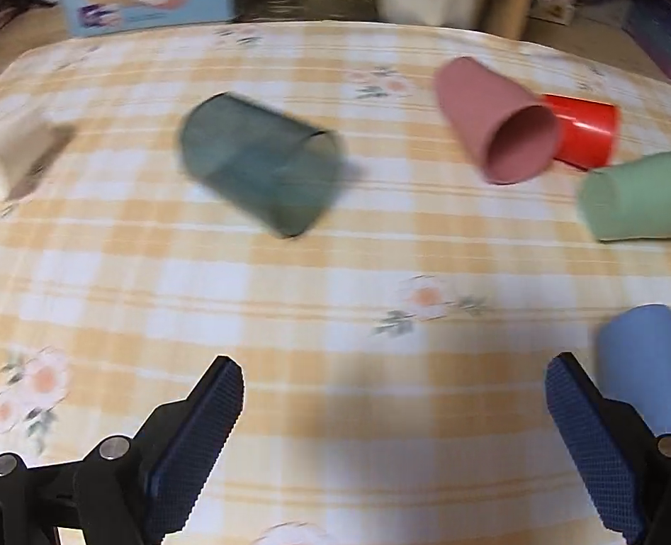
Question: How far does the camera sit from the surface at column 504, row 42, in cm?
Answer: 43.8

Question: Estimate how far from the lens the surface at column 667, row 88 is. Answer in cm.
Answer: 45.3

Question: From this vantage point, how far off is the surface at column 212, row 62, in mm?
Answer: 410

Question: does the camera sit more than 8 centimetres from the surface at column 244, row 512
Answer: Yes.

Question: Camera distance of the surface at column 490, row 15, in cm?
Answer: 45.0

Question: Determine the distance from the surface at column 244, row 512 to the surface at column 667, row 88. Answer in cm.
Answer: 69.5

